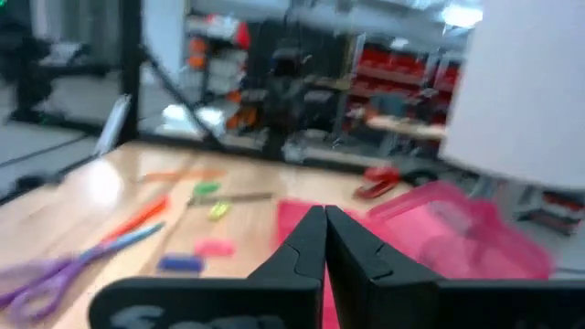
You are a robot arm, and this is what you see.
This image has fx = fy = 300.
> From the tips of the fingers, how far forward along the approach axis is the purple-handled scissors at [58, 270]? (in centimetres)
14.6 centimetres.
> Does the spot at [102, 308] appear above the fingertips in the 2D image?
No.
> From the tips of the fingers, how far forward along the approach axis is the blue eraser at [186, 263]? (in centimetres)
18.6 centimetres.
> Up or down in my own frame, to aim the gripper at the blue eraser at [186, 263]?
Down.
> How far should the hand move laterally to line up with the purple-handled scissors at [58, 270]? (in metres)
Left 0.252 metres.
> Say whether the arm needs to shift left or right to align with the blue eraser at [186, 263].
Left.
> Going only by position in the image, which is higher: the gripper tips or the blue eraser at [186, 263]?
The gripper tips.
